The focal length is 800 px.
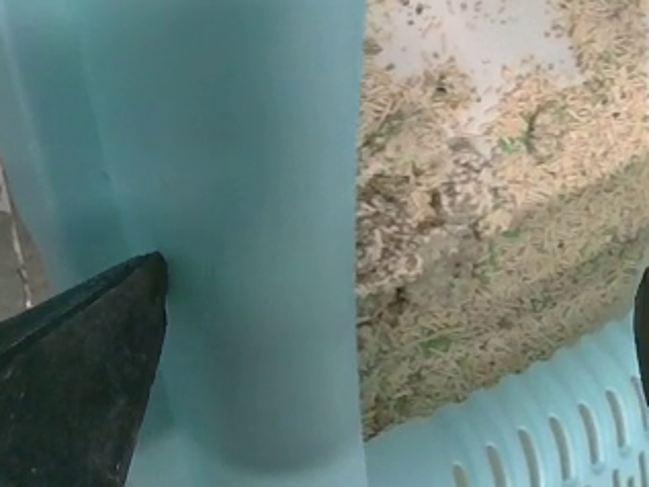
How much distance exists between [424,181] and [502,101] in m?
0.051

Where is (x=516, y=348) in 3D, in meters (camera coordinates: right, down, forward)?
(0.088, 0.048, 0.361)

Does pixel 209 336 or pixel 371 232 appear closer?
pixel 209 336

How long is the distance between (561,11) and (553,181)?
75mm

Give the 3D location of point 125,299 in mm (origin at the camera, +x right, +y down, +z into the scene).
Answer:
(-32, 9, 137)

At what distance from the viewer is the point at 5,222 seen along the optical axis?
0.801 ft

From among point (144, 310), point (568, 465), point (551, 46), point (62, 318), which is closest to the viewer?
point (62, 318)

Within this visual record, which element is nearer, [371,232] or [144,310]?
[144,310]

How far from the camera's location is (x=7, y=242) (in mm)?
246

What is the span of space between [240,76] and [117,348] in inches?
1.86

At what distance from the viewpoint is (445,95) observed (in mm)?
306

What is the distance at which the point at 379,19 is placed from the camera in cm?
28.6

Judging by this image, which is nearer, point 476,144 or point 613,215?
point 476,144

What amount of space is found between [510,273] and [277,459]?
20.9cm

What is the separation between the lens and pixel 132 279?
13.9cm

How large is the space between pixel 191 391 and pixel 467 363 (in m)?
0.205

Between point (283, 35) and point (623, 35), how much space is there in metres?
0.287

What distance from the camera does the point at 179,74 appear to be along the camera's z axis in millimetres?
133

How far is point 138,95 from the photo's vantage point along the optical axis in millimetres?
141

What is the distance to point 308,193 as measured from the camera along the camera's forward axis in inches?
5.31

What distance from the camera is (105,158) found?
0.152m

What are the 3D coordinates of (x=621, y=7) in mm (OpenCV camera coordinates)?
(139, -111, 354)

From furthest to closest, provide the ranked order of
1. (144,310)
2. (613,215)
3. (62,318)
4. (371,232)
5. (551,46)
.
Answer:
(613,215), (551,46), (371,232), (144,310), (62,318)
